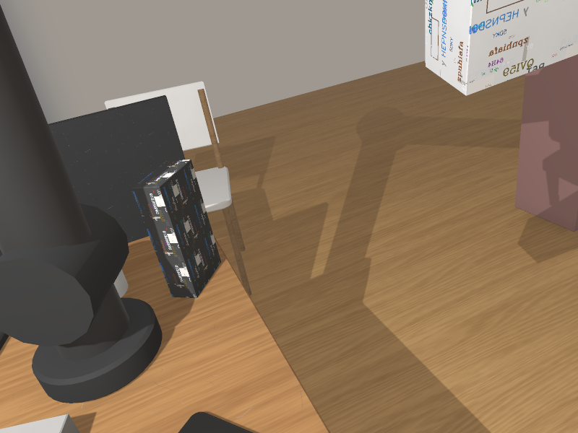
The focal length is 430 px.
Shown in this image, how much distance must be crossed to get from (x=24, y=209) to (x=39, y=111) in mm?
87

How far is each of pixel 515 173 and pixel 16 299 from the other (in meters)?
2.577

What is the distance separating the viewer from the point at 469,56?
0.324 meters

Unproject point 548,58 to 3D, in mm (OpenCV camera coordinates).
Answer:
(207, -126, 347)

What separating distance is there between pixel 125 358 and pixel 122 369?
0.039 ft

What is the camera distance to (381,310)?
1.652 metres

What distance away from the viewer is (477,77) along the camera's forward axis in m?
0.338

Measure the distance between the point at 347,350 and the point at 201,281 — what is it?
104.1cm

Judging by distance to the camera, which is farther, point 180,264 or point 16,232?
point 180,264

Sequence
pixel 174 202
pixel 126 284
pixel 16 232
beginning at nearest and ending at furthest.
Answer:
pixel 16 232
pixel 174 202
pixel 126 284

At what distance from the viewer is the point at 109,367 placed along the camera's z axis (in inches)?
17.44

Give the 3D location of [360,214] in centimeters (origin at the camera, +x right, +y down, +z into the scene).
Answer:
(38.4, -1.0, 233.7)

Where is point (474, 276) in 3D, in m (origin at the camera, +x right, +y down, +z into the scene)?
(0.741, 0.241, 1.732)

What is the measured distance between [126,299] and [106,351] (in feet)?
0.288

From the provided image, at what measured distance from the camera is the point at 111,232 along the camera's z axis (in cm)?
47.2

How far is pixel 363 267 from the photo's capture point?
6.282 ft

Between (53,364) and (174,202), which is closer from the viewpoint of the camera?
(53,364)

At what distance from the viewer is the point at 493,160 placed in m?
2.647

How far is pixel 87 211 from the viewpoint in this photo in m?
0.468

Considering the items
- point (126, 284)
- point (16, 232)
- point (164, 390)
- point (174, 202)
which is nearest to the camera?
point (16, 232)

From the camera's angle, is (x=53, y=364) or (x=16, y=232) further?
(x=53, y=364)

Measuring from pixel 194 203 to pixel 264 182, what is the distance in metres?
2.386

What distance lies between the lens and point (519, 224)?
2.003 meters
